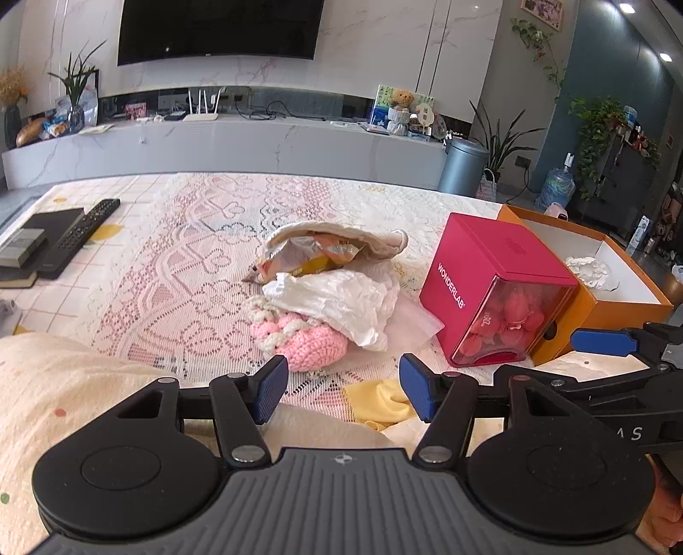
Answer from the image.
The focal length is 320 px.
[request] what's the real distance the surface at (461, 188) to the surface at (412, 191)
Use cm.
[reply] Around 122.6 cm.
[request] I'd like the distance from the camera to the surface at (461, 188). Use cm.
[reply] Roughly 172.3 cm from the viewpoint.
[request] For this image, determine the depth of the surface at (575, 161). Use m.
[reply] About 2.060 m.
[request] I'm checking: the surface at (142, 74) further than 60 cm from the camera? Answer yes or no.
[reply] yes
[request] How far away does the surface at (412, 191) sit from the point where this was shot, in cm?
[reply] Somewhere near 68.2 cm.
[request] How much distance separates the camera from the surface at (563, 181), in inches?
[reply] That's 79.5 in.
